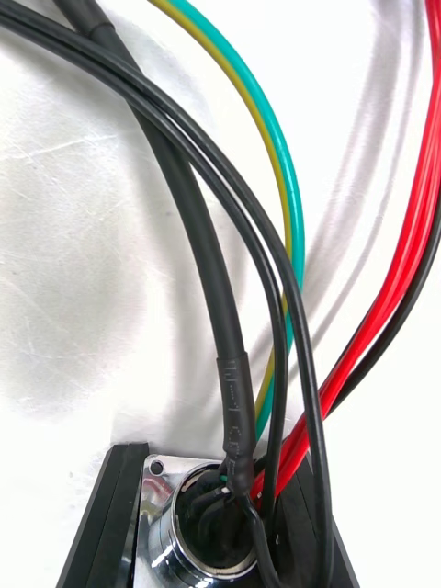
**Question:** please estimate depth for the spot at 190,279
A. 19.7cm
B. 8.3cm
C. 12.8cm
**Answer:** B

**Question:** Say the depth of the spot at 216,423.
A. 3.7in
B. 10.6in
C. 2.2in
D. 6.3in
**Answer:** A

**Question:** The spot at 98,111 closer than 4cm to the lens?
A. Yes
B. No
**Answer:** B

